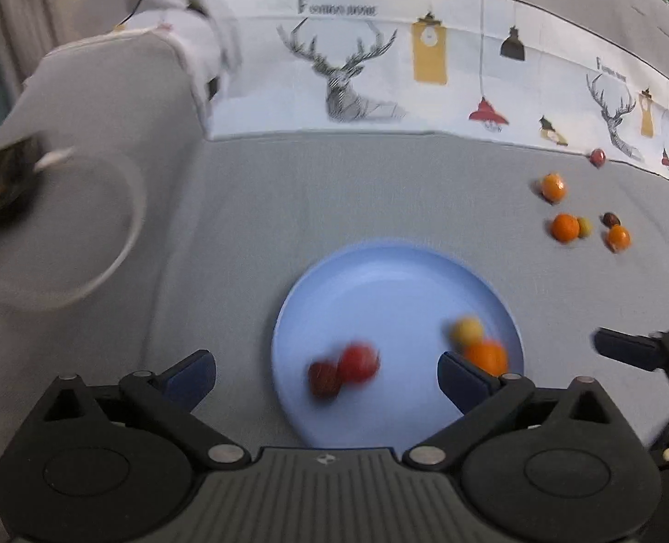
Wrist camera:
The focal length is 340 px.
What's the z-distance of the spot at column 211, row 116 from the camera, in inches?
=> 17 in
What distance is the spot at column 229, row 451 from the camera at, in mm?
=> 60 mm
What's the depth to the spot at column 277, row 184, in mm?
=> 377 mm
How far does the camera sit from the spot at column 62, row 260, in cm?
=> 15 cm
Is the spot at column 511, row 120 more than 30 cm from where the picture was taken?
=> yes
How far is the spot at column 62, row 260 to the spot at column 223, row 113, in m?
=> 0.37 m
